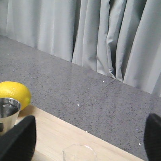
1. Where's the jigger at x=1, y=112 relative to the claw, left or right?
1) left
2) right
1)
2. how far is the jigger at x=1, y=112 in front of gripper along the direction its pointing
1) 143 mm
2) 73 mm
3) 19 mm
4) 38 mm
1)
